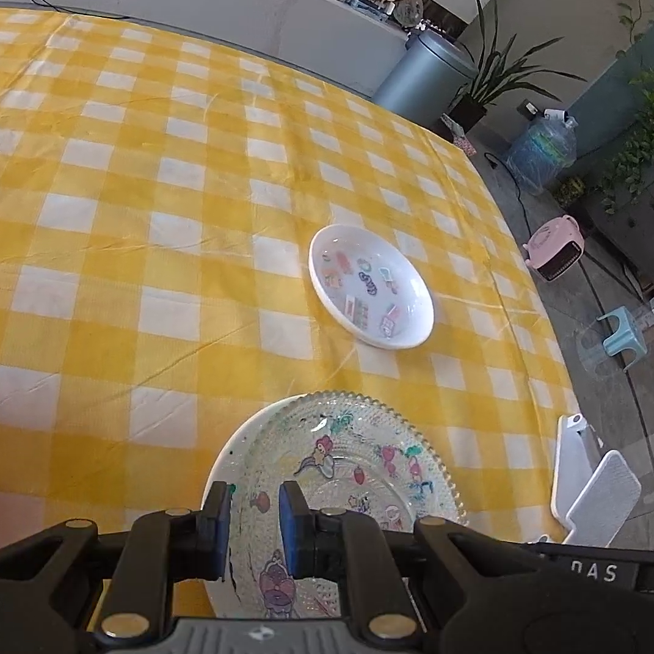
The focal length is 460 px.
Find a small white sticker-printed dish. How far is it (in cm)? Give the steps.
Position in the image: (372, 295)
Endpoints: (310, 241), (429, 336)
Size in the image = √((429 − 310)² + (336 − 241)²) = 152 px
Real size ≈ 10.0 cm
Depth = focal length × real size ÷ size in the image = 460 × 10.0 ÷ 152 = 30.3 cm
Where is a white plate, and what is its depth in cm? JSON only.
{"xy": [219, 466], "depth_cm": 18.4}
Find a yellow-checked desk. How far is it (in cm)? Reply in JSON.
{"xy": [149, 234], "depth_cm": 24.6}
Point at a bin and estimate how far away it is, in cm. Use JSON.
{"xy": [427, 75], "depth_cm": 123.3}
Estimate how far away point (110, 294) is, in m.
0.220
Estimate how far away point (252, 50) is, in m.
1.331
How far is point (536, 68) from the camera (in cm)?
132.7
